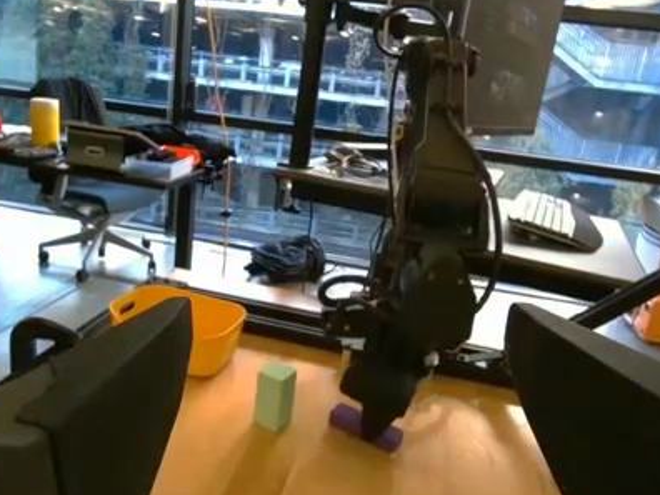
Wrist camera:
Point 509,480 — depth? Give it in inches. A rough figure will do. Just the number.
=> 21
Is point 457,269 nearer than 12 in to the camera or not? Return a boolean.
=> false
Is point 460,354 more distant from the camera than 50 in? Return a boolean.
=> false
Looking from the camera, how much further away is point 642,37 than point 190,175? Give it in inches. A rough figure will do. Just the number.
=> 35
